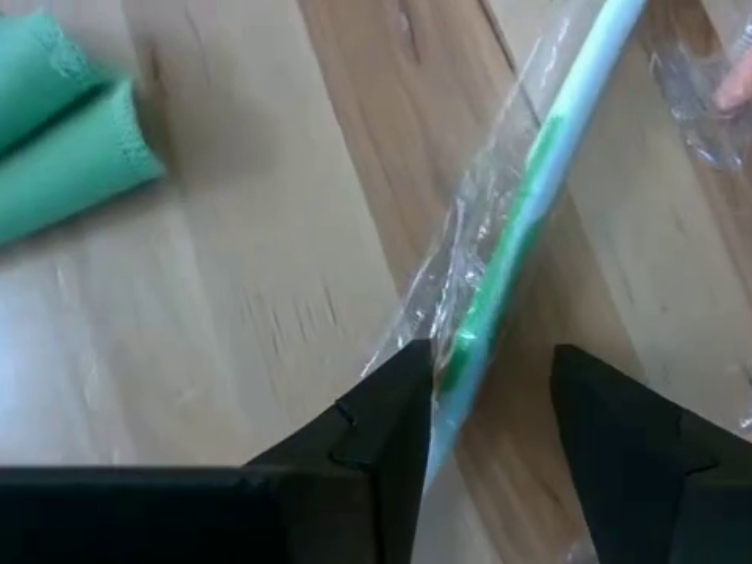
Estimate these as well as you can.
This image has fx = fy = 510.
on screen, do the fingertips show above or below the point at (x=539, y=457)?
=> Above
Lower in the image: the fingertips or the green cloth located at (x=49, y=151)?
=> The fingertips
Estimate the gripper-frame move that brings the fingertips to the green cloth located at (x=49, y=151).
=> 0.102 meters left, 0.045 meters up, 0.021 meters forward
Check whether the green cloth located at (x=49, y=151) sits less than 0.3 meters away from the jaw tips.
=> Yes
